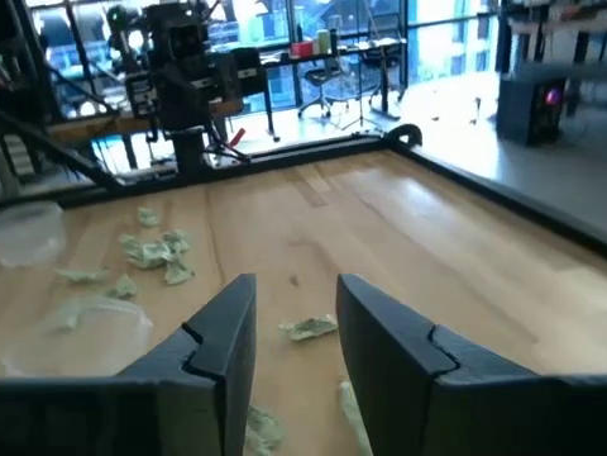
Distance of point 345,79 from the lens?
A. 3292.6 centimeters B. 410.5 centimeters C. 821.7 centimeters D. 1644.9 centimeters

B.

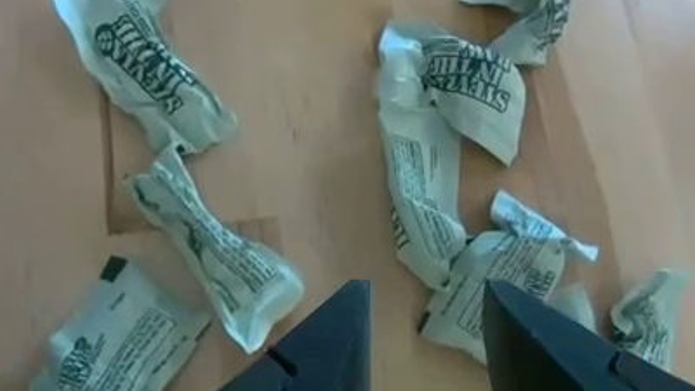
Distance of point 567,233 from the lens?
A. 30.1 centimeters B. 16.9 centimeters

B.

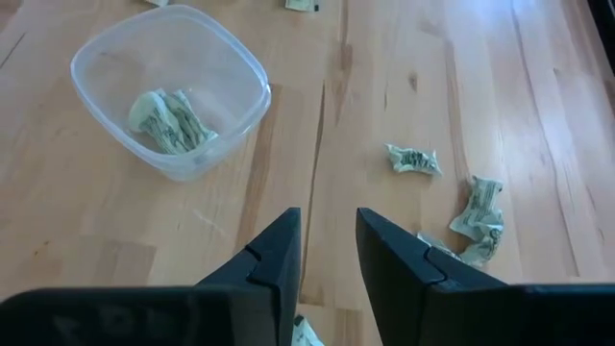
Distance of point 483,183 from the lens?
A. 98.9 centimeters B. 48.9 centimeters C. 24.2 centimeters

C.

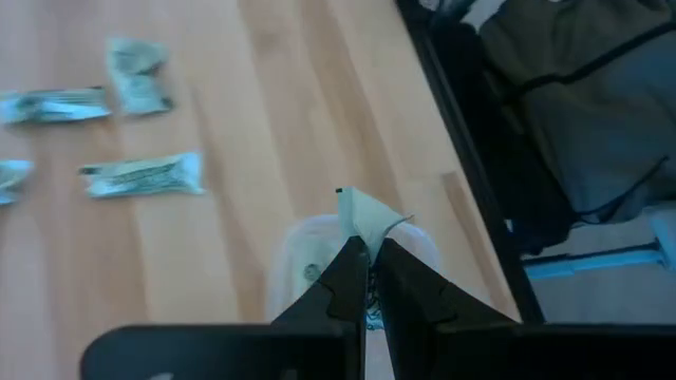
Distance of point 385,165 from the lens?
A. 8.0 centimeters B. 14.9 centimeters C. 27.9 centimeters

C.

